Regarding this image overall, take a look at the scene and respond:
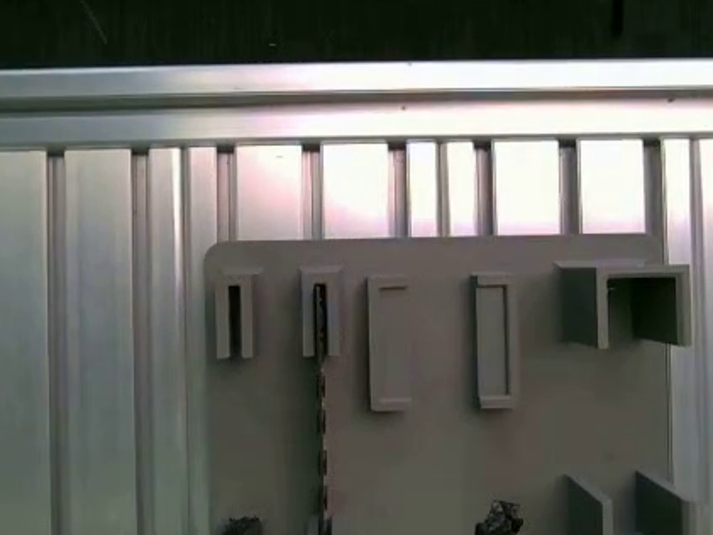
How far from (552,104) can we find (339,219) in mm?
113

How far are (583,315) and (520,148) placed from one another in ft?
0.274

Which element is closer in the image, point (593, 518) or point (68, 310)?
point (593, 518)

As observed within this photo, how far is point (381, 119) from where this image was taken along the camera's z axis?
31.0 centimetres

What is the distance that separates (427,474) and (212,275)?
0.132 m

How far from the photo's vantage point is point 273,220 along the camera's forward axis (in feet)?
1.007

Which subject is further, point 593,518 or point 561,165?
point 561,165

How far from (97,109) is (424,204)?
0.160m

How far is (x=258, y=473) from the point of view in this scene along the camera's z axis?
300 millimetres

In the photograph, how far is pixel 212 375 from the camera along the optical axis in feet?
0.983

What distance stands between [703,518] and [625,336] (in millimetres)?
94

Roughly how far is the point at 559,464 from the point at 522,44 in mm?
976

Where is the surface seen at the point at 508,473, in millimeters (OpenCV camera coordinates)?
(68, 93, 306)

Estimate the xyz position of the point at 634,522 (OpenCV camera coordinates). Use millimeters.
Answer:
(124, 114, 306)

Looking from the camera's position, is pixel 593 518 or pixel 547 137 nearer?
pixel 593 518

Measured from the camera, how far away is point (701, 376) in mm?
318

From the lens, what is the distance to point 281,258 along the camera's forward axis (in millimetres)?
300

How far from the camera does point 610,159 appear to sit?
316 millimetres

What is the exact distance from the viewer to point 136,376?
30.4 centimetres

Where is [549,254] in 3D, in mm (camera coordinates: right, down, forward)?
(87, -6, 308)

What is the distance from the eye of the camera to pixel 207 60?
1.113 m
